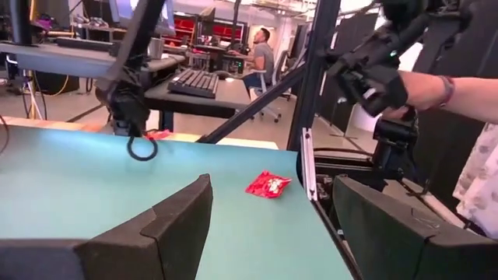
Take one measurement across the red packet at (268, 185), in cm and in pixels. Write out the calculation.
Physical span: about 5.9 cm
Edge pixels: (253, 180), (283, 190)
Apparent span = sqrt((283 - 253)^2 + (190 - 180)^2) = 32 px
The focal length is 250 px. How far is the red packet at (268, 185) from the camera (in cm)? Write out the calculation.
Depth = focal length * physical span / apparent span = 250 * 5.9 / 32 = 46.1 cm
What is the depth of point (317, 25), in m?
0.46
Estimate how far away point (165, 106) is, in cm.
82.2
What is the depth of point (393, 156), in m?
0.60
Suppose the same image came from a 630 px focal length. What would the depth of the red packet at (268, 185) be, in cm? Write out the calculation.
Depth = focal length * physical span / apparent span = 630 * 5.9 / 32 = 116.2 cm
